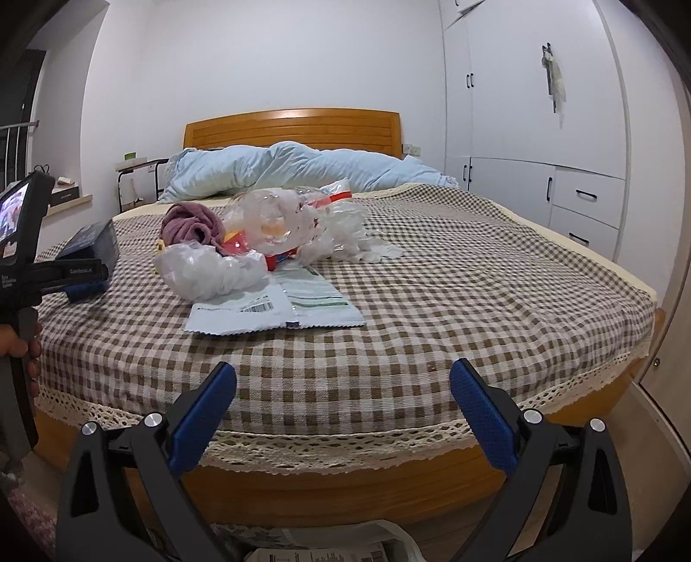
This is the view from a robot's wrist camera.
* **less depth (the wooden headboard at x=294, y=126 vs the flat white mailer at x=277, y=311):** flat white mailer
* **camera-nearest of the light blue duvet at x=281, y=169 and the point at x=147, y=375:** point at x=147, y=375
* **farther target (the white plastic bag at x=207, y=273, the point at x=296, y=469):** white plastic bag at x=207, y=273
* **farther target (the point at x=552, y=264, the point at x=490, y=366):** point at x=552, y=264
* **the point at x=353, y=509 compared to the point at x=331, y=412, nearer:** point at x=331, y=412
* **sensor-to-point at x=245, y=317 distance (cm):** 16.8
